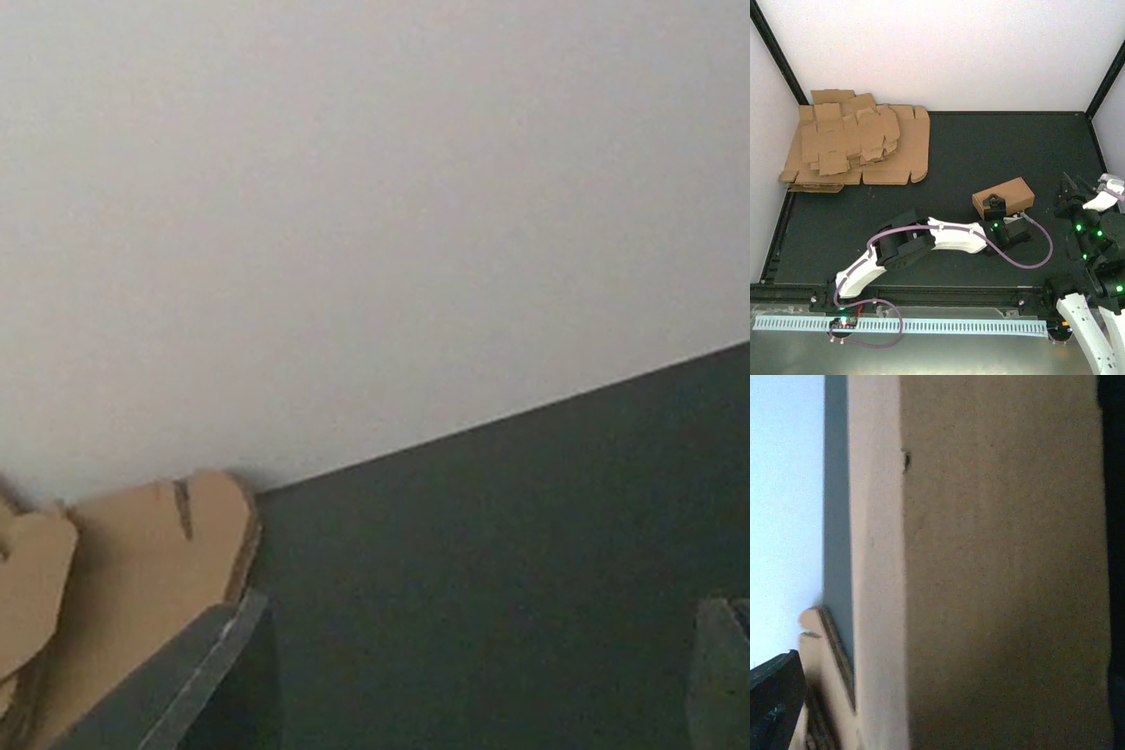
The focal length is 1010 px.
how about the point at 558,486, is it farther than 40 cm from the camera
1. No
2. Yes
2
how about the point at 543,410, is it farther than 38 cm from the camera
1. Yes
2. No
1
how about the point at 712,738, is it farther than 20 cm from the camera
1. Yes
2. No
2
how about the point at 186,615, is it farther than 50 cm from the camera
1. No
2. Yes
2
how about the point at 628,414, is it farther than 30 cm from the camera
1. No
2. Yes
2
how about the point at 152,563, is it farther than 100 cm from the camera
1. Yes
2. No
2
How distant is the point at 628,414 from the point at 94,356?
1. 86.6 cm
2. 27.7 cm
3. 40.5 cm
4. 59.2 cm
3
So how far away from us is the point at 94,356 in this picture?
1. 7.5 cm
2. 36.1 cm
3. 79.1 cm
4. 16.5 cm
3
